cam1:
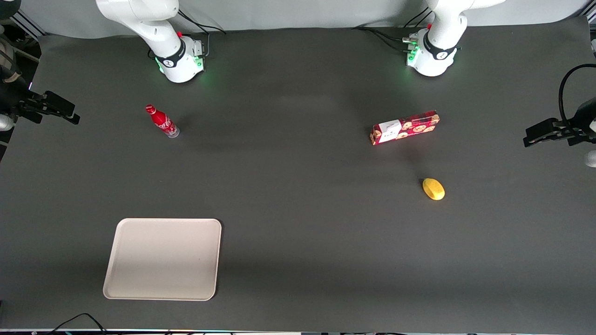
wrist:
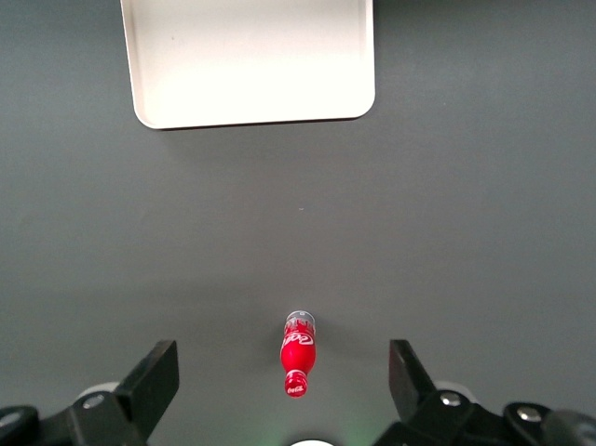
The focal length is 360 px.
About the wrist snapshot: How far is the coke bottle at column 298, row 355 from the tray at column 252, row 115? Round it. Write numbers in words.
thirty-seven centimetres
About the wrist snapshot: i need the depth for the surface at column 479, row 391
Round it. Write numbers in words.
sixty-six centimetres
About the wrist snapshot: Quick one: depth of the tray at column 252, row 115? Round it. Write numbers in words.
fifty-seven centimetres
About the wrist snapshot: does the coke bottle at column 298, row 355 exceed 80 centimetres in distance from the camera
nope
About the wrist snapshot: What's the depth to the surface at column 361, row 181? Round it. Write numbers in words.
fifty-nine centimetres
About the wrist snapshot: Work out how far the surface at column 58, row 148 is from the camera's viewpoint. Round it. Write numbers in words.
fifty-eight centimetres
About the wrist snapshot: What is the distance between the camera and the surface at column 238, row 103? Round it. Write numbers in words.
fifty-seven centimetres
